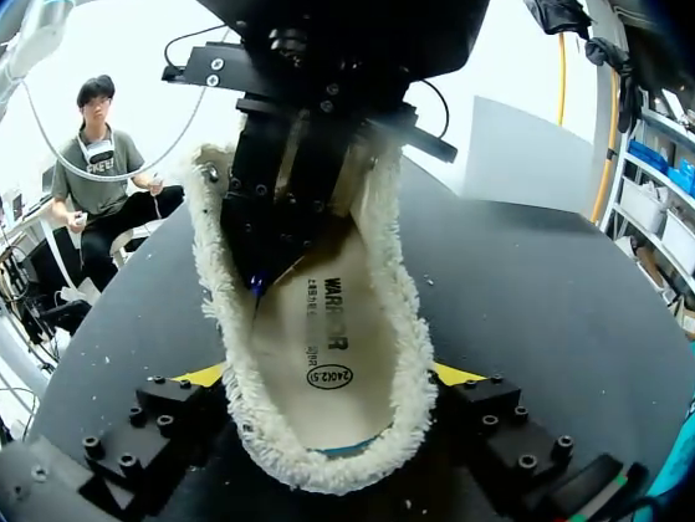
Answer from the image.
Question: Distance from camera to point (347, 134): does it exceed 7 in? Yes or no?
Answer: no

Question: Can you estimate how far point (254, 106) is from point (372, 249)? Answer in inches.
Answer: approx 2.9 in

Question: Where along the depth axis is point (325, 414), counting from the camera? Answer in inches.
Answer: Around 3.2 in.

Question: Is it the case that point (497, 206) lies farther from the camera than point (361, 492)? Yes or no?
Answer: yes

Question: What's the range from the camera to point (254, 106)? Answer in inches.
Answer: I'd estimate 3.4 in.

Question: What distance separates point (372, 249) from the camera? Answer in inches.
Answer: Close to 4.0 in.

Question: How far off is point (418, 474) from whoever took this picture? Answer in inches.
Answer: Approximately 3.0 in.

